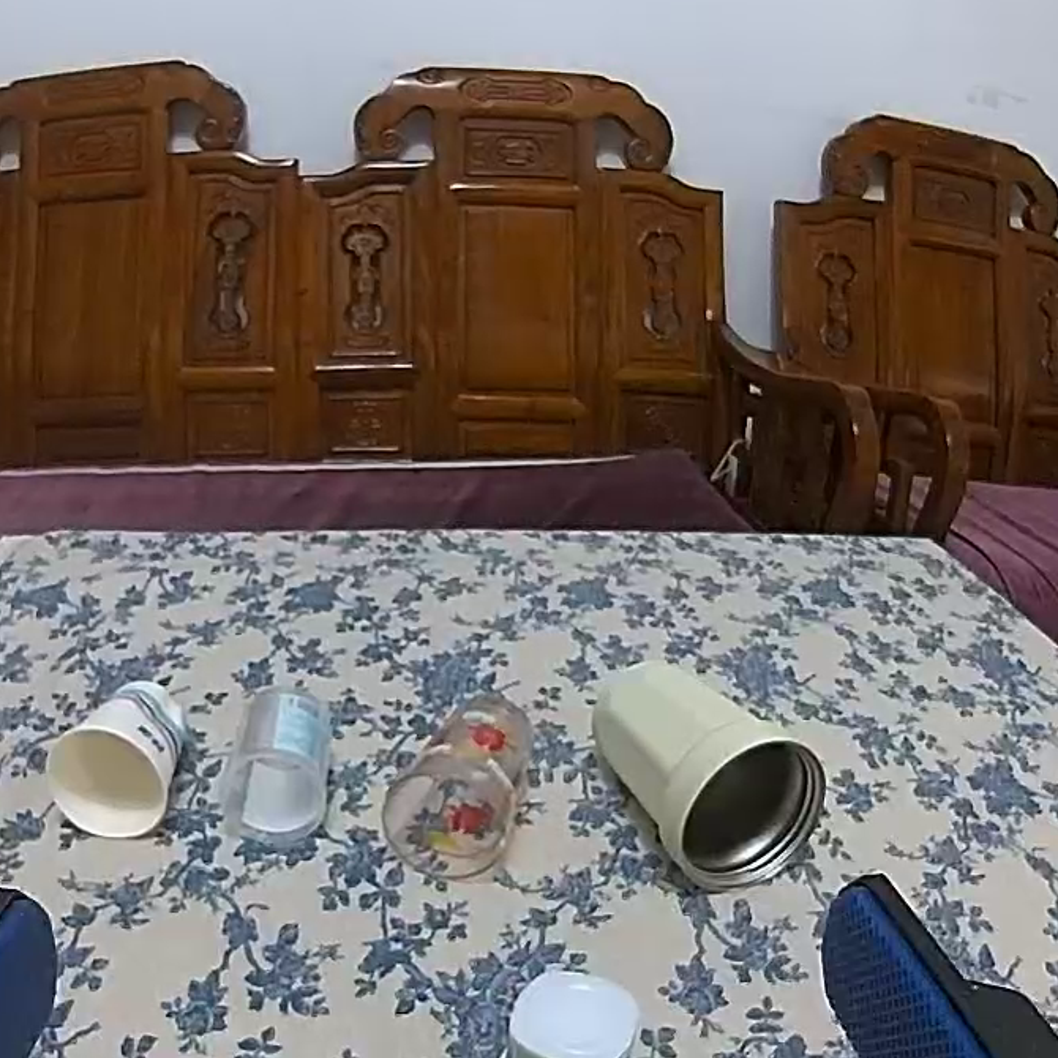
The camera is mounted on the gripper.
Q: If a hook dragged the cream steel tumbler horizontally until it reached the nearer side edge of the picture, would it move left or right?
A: right
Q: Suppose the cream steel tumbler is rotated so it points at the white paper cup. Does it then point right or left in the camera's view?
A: left
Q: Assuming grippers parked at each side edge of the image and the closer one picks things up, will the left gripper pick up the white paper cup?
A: yes
